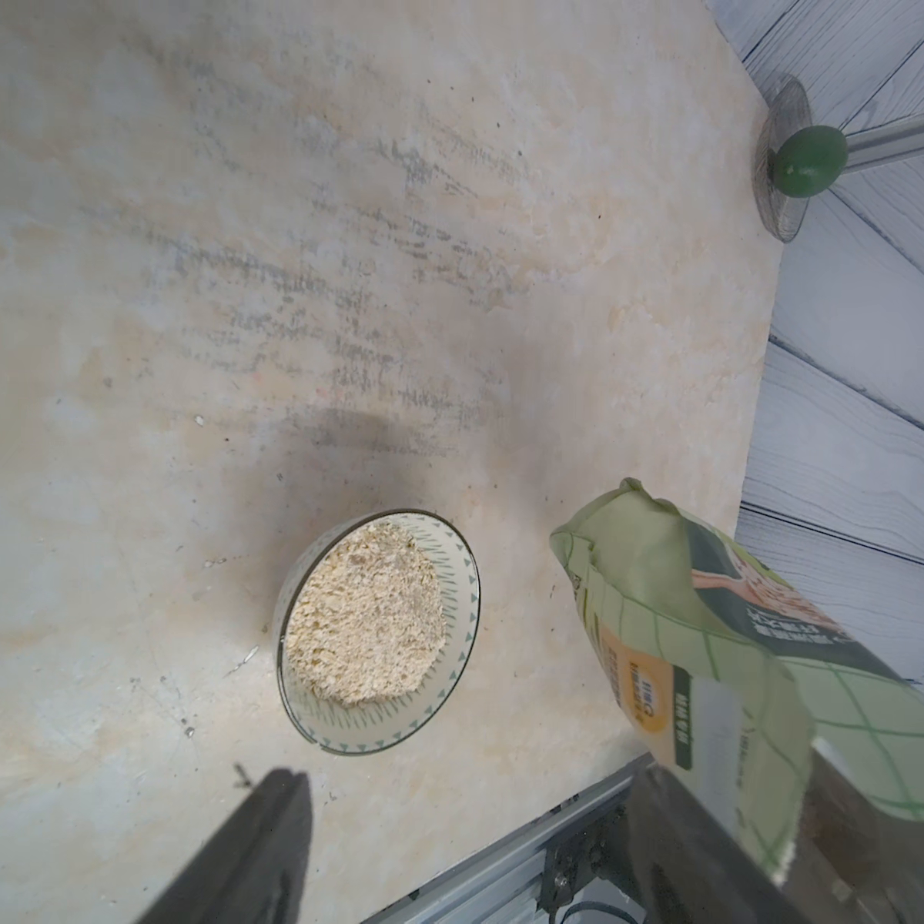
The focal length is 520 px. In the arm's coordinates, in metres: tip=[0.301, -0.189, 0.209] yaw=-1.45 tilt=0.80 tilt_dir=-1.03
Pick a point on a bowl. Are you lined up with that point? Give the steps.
Bowl: at (461, 637)
Going straight down, the gripper lands at: (161, 550)
Offset right in the picture ≈ 0.133 m
Offset up in the picture ≈ -0.063 m
Picture right, in the arm's axes = (cos(yaw), sin(yaw)) = (cos(-1.45), sin(-1.45)) = (0.121, -0.993)
Picture up, in the arm's axes = (-sin(yaw), cos(yaw)) = (0.993, 0.121)
Move = offset right × picture right + offset up × picture up = 0.133 × (0.121, -0.993) + (-0.063) × (0.993, 0.121) = (-0.046, -0.140) m
New position = tip + move = (0.301, -0.189) + (-0.046, -0.140) = (0.255, -0.329) m
Length of the move = √((-0.046)² + (-0.140)²) = 0.147 m
Lined up (within 0.02 m)? 0.147 ≥ 0.02, so no
